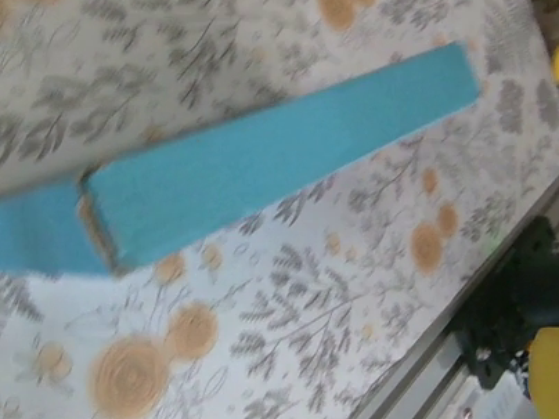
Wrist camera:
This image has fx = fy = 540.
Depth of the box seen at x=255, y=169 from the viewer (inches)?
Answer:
approx. 6.2 in
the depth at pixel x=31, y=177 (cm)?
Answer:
approx. 24.1 cm
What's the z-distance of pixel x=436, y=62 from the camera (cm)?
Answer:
approx. 23.2 cm
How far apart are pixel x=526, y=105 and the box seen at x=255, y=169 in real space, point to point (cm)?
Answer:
approx. 52.1 cm
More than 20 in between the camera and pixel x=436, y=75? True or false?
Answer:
false
